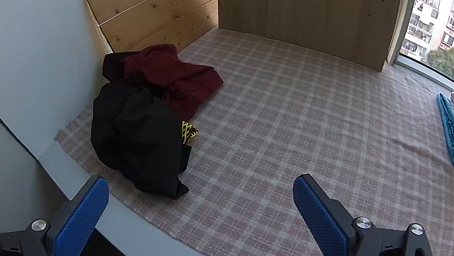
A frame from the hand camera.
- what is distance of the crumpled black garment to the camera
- Looking through the camera, the crumpled black garment is about 34.1 cm away.
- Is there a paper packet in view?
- No.
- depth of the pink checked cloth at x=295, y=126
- The range from the camera to the pink checked cloth at x=295, y=126 is 41.0 cm.
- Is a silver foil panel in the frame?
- No.
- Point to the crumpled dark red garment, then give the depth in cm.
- x=175, y=78, 48.5 cm
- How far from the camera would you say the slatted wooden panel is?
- The camera is separated from the slatted wooden panel by 55.1 cm.
